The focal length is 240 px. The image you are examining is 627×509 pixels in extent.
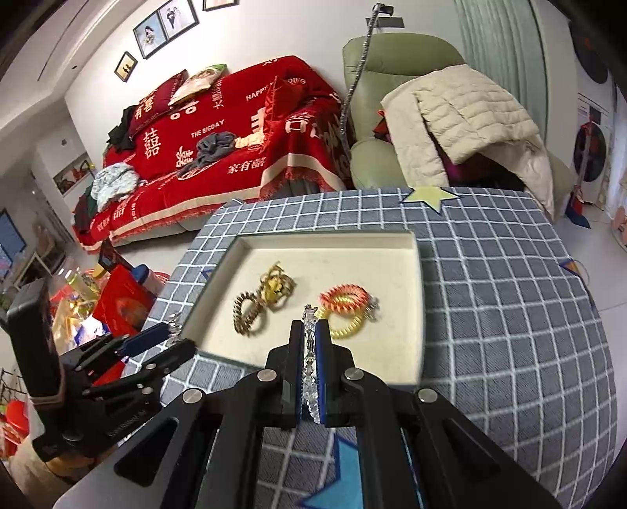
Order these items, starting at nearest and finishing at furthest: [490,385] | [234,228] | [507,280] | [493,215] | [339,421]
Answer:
[339,421] < [490,385] < [507,280] < [493,215] < [234,228]

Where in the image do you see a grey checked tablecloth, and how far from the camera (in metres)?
[510,313], 0.217 metres

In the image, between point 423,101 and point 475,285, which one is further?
point 423,101

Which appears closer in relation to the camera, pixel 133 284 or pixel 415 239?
pixel 415 239

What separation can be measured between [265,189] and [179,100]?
1222 mm

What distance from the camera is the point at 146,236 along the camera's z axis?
1543mm

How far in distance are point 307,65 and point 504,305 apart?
5.497 ft

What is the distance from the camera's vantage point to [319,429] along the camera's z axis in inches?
7.90

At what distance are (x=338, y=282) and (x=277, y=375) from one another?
0.820 ft

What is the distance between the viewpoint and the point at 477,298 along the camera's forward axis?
9.76 inches

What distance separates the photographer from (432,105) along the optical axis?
0.503m

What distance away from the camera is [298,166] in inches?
35.87

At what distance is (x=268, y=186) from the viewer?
38.31 inches

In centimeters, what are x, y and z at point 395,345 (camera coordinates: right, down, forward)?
(9.7, 8.5, 24.2)

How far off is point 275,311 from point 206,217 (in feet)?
3.858

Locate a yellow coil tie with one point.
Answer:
(347,330)

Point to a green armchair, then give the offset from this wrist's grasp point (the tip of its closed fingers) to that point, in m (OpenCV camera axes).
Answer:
[370,98], offset (0.306, -0.860, 0.800)

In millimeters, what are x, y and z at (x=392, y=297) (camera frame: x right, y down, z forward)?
(106, 37, 285)

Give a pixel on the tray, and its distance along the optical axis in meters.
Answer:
(417, 274), 0.270 meters

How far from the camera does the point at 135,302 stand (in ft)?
1.795

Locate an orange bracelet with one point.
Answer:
(345, 297)

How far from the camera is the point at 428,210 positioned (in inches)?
15.04

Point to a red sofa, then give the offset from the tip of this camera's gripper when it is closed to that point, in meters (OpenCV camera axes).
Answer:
[220,129], offset (-0.610, -1.008, 1.287)
